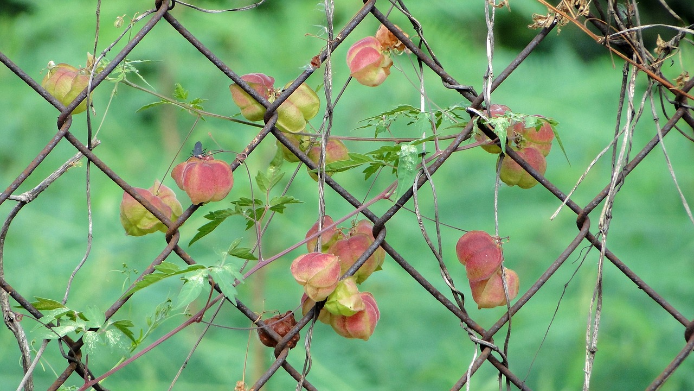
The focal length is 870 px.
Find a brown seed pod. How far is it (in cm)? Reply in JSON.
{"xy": [279, 328], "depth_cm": 36.4}
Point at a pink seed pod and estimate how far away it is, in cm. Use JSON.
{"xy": [204, 178], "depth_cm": 34.4}
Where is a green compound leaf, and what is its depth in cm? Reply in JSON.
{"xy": [160, 275], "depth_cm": 32.2}
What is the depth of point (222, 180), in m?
0.346
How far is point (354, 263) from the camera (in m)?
0.359
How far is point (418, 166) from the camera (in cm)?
35.5
